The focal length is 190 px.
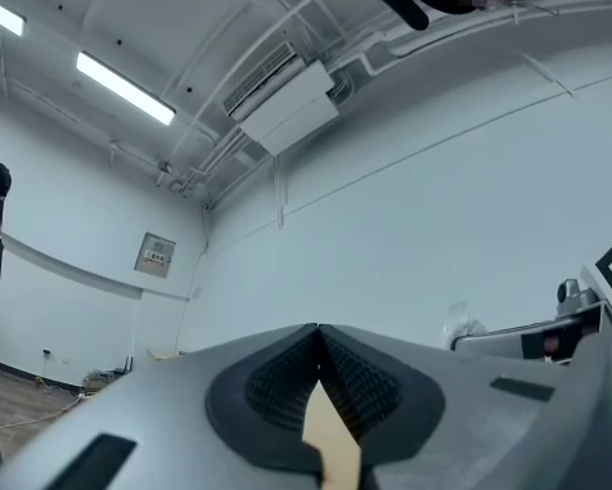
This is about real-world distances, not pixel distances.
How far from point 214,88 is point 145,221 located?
2027mm

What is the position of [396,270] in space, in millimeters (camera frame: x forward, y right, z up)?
(1041, 515, -153)

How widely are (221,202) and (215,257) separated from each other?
1000mm

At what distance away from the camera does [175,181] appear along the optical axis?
8.682 feet

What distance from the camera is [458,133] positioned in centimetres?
98.0

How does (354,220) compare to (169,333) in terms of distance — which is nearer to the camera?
(354,220)

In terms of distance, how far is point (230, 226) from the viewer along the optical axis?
2.606 metres

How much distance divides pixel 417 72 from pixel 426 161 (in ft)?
4.123

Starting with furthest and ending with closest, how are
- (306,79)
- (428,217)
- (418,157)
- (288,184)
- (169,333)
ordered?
(169,333) → (288,184) → (306,79) → (418,157) → (428,217)

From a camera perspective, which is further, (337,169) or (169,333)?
(169,333)

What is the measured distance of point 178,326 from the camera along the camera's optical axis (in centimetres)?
242.3

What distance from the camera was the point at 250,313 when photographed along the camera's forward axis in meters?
1.753

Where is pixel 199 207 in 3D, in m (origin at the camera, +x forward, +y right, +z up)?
(3.105, -1.833, 0.619)

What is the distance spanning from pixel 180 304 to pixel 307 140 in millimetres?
2826

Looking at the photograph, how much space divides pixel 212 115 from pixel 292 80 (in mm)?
1273

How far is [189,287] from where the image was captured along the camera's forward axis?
8.843 ft

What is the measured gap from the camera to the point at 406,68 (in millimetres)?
1458

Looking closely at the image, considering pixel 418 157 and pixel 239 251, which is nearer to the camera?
pixel 418 157

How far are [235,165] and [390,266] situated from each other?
2544 millimetres

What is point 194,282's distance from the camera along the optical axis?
8.979ft

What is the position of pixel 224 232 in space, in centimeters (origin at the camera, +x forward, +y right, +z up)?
(268.9, -117.2, 17.4)

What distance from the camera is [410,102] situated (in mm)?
1315

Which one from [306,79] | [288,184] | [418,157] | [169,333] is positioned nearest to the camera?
[418,157]
